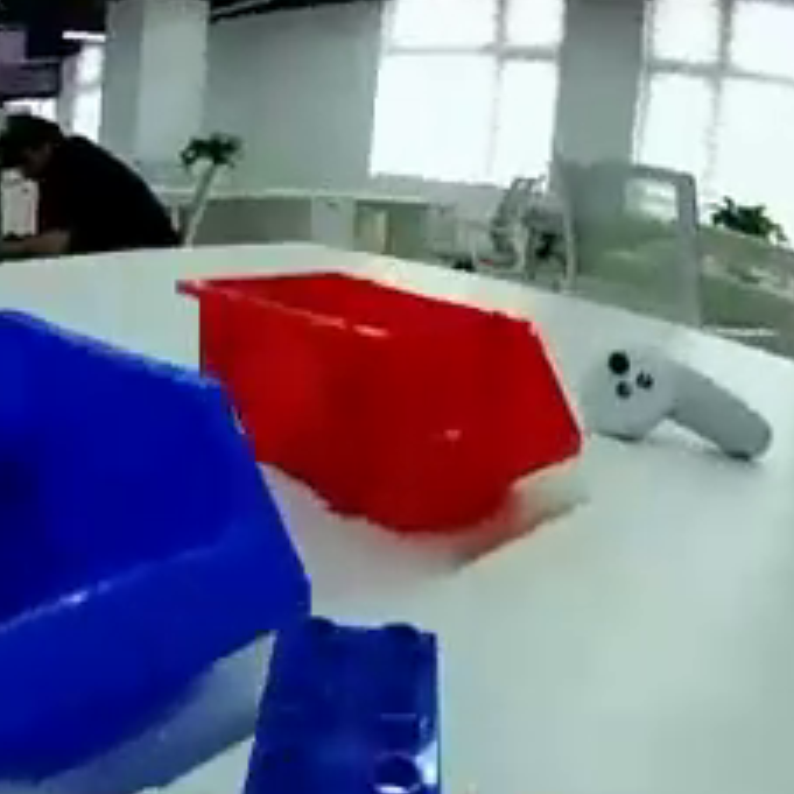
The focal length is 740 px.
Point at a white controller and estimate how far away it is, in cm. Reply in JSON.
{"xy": [631, 390], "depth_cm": 43.7}
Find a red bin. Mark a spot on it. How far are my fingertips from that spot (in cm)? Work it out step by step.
Where the fingertips would meet: pixel (293, 753), depth ≈ 12.4 cm
Red bin: pixel (407, 403), depth ≈ 28.4 cm
Ahead = object depth − fingertip depth = 28.4 − 12.4 = 16.0 cm
Right of the fingertips ≈ 4.1 cm
Down from the fingertips ≈ -7.6 cm
Distance = √(ahead² + right² + down²) = √(16.0² + 4.1² + (-7.6)²) = 18.2 cm
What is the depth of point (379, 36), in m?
4.69
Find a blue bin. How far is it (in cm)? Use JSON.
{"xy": [33, 512], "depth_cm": 28.0}
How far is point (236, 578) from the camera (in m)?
0.19
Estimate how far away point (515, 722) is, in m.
0.20
